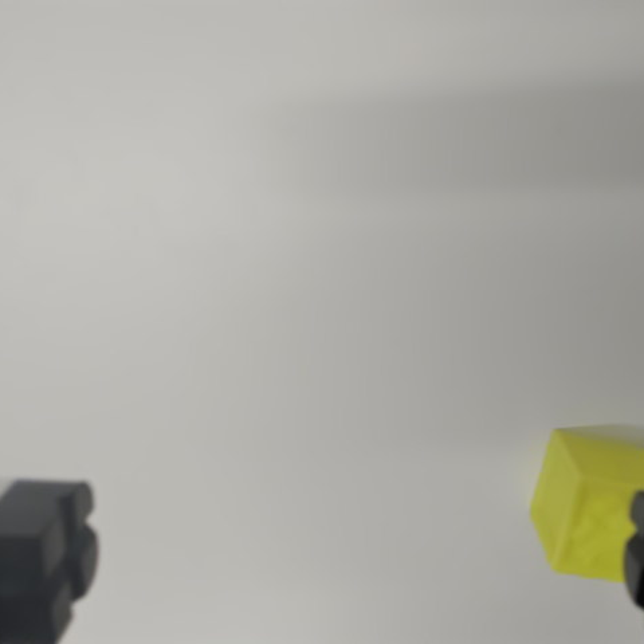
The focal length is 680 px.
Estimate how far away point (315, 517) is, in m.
0.40
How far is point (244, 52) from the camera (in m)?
0.33
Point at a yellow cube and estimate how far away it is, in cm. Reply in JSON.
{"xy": [592, 503], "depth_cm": 33.1}
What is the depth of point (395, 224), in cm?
34.6
